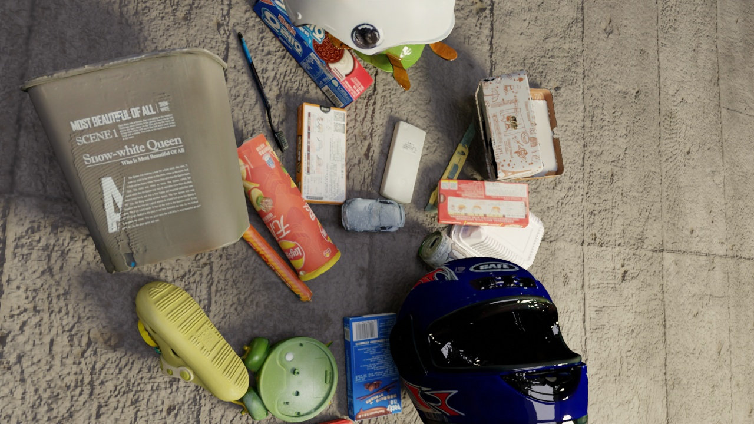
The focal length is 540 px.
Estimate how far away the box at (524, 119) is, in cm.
99.8
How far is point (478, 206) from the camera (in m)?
0.91
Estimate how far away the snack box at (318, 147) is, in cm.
84.3
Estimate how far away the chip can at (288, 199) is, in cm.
78.4
